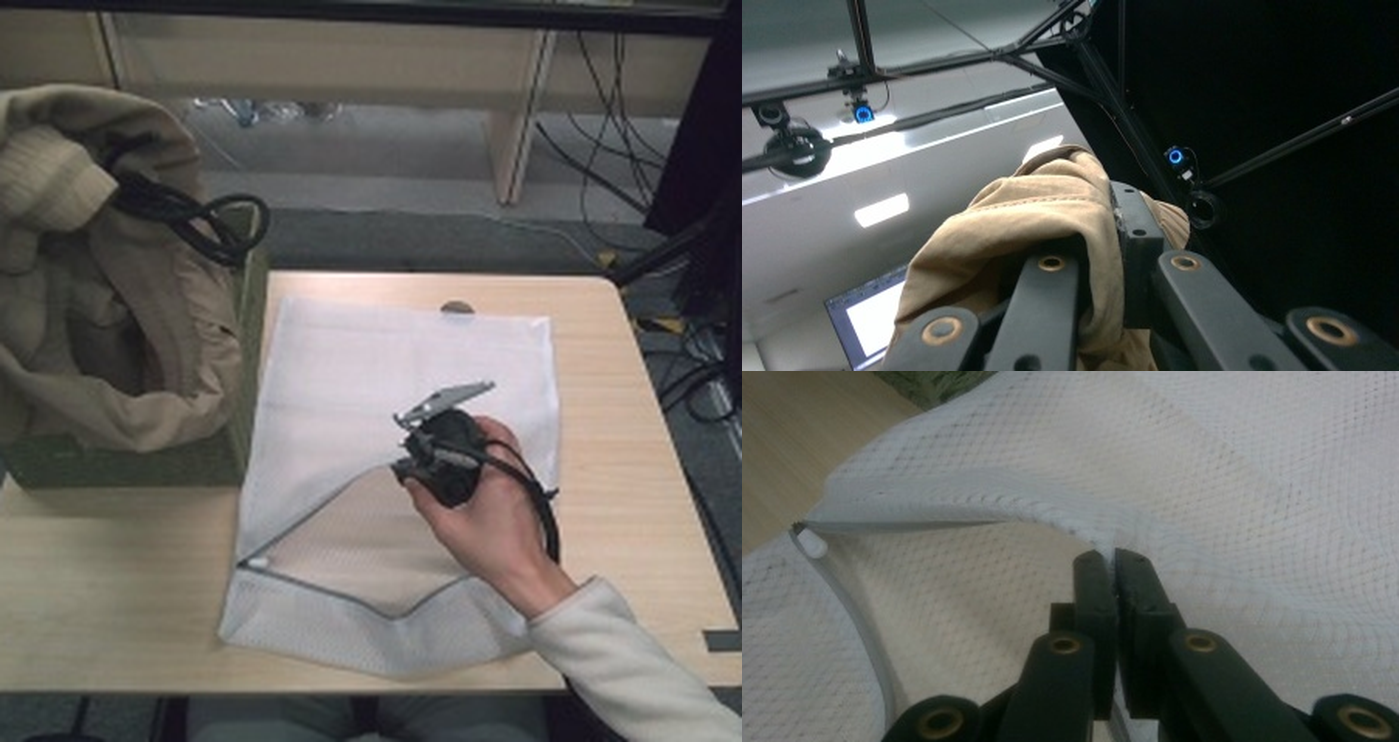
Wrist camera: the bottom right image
**Question:** Of the surface at (1064, 486) and the surface at (1008, 667), is the latter farther from the camera?
A: No
B: Yes
**Answer:** A

**Question:** Of the surface at (1337, 676) and the surface at (1371, 468), is the latter farther from the camera?
A: No
B: Yes
**Answer:** B

**Question:** What distance separates the surface at (742, 601) from the surface at (1371, 468)?
A: 16.8 centimetres
B: 36.5 centimetres
C: 79.2 centimetres
**Answer:** B

